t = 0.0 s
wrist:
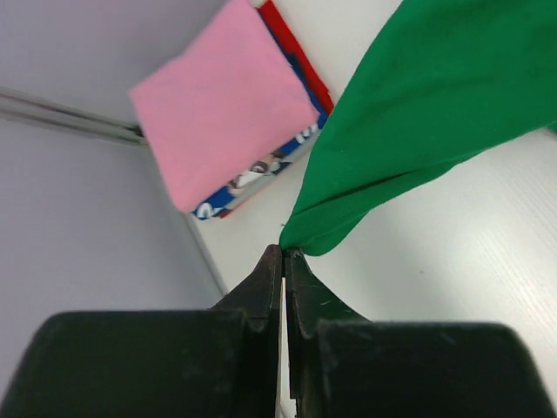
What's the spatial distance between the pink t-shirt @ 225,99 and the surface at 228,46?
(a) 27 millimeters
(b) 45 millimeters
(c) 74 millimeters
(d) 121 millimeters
(c)
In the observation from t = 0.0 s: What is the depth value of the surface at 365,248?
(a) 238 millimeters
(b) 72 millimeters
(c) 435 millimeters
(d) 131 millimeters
(c)
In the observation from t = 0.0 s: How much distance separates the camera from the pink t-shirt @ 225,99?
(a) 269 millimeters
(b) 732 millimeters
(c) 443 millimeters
(c)
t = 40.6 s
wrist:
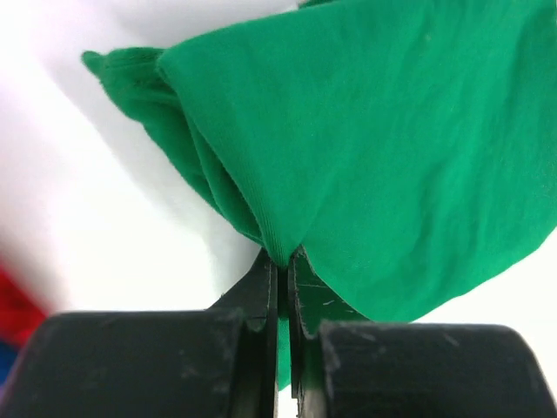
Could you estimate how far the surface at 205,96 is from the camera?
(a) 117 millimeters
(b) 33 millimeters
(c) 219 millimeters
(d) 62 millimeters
(a)
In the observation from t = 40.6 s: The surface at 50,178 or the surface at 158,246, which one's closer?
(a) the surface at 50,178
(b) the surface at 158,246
(a)
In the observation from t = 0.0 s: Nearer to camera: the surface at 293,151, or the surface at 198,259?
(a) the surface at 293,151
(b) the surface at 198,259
(a)
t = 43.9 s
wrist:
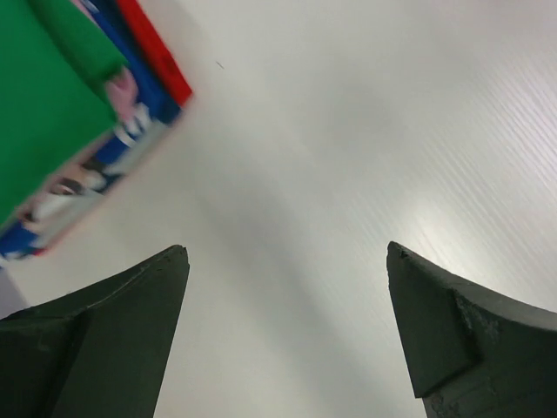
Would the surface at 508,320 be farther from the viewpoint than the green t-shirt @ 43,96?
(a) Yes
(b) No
(b)
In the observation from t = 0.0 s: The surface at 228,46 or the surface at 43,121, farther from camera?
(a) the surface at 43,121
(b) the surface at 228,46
(a)
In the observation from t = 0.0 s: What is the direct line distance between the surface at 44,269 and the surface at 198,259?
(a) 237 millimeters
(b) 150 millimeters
(a)
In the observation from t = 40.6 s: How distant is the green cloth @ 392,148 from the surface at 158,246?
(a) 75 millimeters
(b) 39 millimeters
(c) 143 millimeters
(c)
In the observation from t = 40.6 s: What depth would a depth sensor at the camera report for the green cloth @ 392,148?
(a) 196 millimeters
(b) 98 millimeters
(a)
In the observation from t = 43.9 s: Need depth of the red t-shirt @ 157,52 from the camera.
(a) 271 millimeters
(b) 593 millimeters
(a)
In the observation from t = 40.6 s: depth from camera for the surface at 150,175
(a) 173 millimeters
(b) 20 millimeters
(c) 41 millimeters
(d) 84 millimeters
(a)
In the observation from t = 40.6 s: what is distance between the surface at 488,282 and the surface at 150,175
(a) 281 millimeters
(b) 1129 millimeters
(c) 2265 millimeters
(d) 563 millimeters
(a)
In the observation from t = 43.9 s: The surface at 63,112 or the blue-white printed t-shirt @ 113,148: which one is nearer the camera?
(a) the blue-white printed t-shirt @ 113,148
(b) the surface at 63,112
(b)
